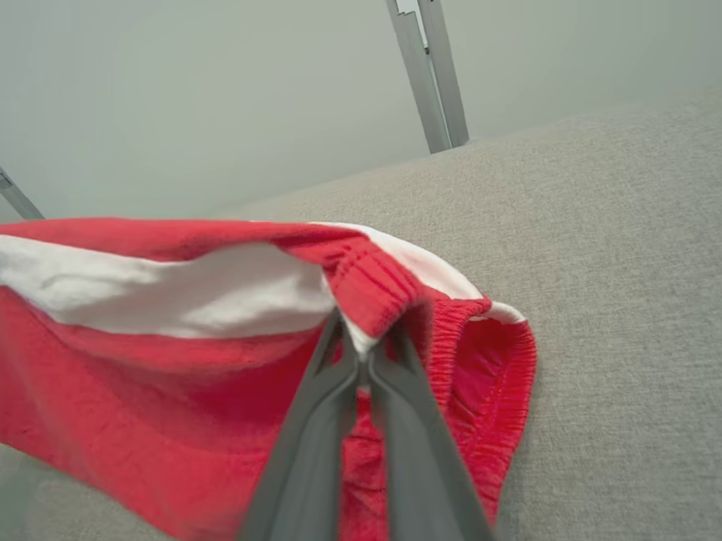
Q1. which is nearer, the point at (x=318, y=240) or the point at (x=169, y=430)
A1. the point at (x=318, y=240)

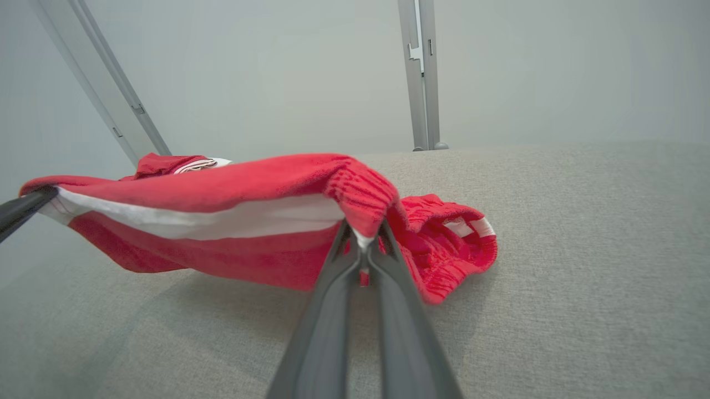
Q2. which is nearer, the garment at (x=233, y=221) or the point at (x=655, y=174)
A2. the garment at (x=233, y=221)

